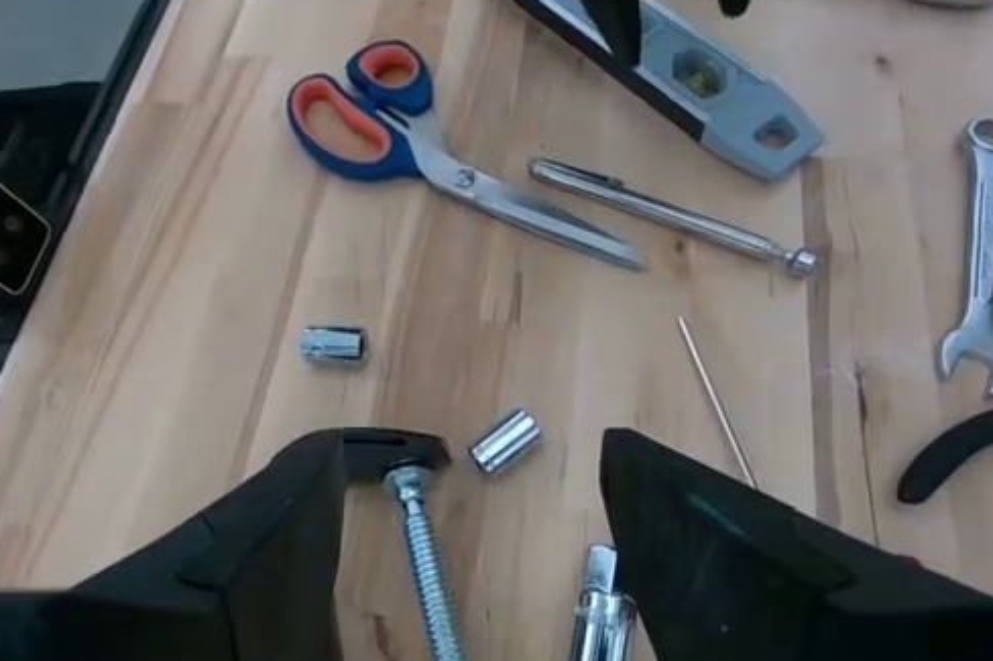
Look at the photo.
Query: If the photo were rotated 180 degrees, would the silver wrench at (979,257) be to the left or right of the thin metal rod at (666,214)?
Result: left
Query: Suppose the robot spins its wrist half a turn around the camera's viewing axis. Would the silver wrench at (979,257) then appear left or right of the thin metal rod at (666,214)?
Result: left
